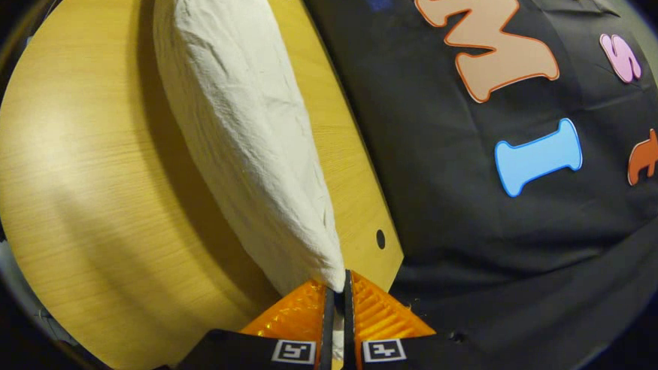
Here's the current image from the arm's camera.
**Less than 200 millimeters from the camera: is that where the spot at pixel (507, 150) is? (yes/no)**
No

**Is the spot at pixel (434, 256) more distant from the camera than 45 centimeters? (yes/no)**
Yes

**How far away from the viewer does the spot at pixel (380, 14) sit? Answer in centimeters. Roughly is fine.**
About 50 centimeters

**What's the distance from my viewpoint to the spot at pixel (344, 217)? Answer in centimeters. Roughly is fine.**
About 47 centimeters

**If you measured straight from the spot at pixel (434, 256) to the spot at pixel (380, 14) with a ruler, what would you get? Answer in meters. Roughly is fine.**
About 0.85 meters

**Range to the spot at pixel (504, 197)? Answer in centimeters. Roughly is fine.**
About 52 centimeters

